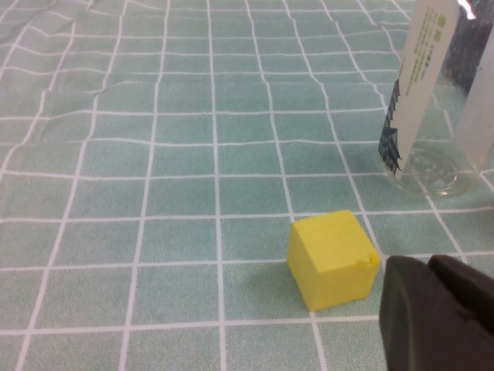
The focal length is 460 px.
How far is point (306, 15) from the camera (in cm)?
55.1
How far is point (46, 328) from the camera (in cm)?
23.6
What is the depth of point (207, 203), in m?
0.306
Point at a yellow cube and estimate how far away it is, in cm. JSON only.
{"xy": [332, 259], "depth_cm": 22.7}
